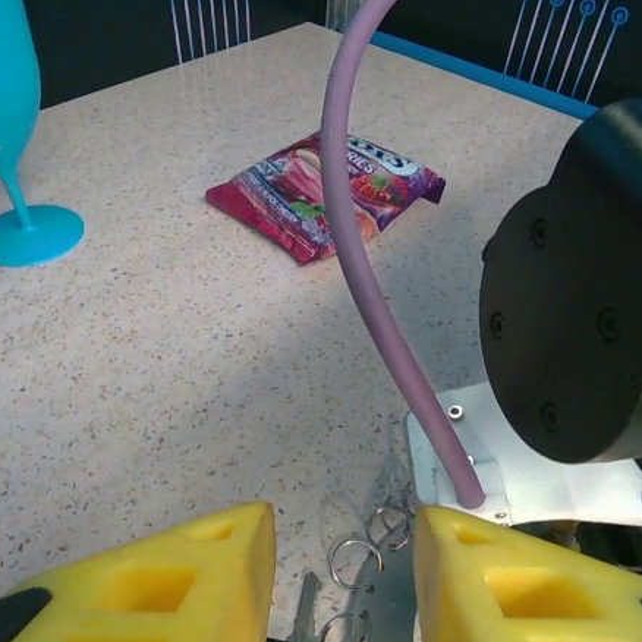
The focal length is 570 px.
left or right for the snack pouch Left, as far as I can tell.
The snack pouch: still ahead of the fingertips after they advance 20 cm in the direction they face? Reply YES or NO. YES
